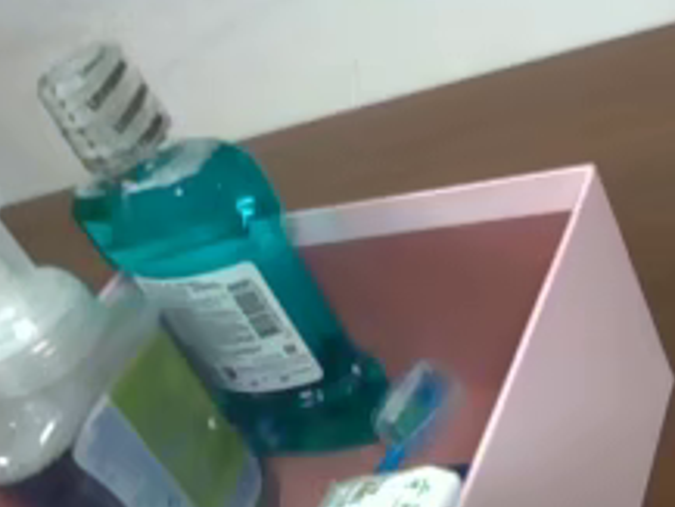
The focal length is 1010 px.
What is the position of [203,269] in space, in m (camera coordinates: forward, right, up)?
(0.351, -0.045, -0.006)

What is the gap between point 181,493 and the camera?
13.43 inches

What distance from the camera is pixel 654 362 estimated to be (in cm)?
33.5

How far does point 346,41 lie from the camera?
0.681m

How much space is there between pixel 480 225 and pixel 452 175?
228 millimetres

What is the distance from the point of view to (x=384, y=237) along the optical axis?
0.355 metres

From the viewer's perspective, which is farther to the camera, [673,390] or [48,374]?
[673,390]

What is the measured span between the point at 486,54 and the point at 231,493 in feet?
1.259

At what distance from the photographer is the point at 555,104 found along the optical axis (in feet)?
1.892

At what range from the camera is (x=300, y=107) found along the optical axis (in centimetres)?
72.4

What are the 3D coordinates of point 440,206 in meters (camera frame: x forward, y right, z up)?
(0.342, 0.036, 0.016)

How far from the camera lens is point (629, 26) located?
23.88 inches

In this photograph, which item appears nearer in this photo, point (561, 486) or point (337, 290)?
point (561, 486)

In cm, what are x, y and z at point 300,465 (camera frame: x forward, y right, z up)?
(40.2, -1.4, -8.4)

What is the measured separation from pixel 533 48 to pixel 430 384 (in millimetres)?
325

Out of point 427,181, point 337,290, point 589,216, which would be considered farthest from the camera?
point 427,181

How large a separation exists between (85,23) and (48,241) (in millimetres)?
160

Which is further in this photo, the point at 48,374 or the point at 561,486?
the point at 48,374

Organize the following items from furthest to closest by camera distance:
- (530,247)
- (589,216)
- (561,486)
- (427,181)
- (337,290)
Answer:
(427,181)
(337,290)
(530,247)
(589,216)
(561,486)

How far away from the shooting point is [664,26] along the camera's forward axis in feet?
1.957

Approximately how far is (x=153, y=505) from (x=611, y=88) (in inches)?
14.09

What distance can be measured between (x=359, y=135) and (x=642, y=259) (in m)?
0.284

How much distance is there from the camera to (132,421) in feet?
1.073
